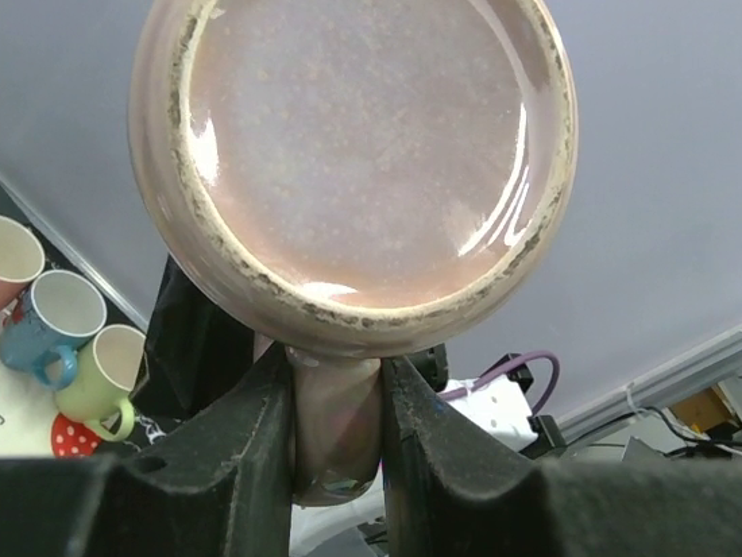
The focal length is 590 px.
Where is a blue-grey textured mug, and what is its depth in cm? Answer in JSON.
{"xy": [57, 316], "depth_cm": 60.3}
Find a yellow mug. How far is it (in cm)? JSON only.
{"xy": [97, 394], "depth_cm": 60.1}
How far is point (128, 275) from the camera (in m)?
0.850
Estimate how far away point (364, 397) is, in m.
0.117
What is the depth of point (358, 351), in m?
0.105
